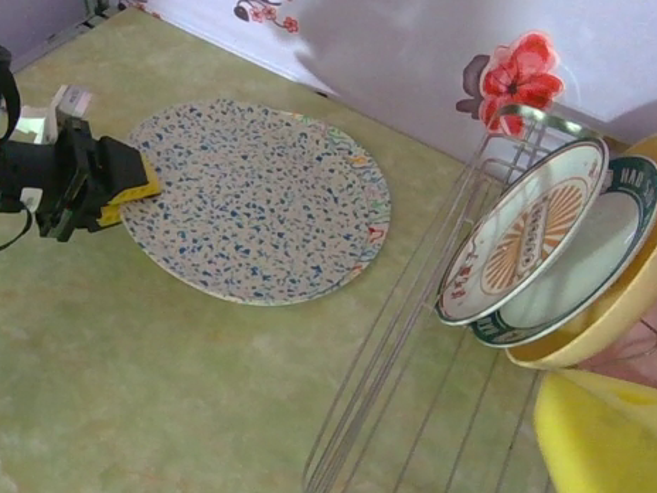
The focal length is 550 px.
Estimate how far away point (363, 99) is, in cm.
65.1
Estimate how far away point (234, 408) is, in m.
0.439
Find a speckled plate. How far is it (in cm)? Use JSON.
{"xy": [255, 221], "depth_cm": 53.8}
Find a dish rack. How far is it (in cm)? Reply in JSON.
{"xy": [425, 442], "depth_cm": 42.2}
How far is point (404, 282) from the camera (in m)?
0.513
